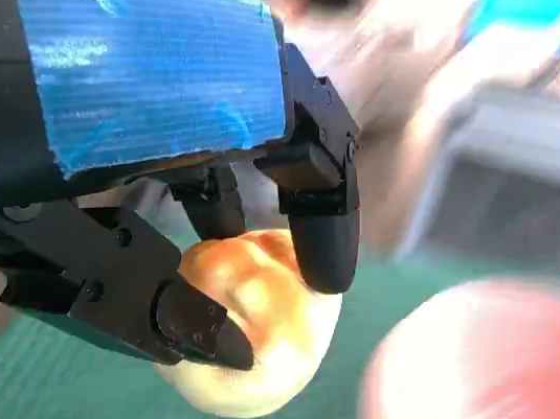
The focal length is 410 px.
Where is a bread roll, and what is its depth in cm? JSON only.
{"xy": [255, 336], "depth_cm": 12.7}
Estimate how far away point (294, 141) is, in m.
0.104
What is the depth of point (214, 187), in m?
0.152
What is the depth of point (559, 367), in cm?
24.3
